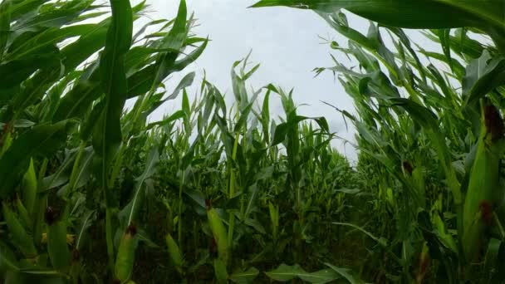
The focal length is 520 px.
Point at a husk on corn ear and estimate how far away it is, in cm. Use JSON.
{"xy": [218, 233], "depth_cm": 241.8}
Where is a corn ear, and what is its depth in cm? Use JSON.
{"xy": [29, 188], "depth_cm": 201.6}
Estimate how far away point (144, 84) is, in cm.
212.4
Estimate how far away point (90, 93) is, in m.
2.006
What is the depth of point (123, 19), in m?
1.659
